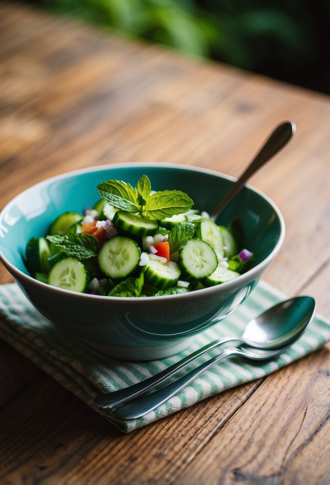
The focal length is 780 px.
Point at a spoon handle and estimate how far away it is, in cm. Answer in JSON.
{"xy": [155, 379], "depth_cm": 52.7}
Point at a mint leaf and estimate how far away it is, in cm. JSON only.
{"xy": [77, 245], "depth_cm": 55.5}
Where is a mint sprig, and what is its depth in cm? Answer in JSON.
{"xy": [145, 198], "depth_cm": 57.7}
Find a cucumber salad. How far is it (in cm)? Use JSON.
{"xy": [136, 245], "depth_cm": 54.7}
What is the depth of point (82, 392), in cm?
53.3
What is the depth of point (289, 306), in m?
0.600
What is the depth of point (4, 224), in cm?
58.7
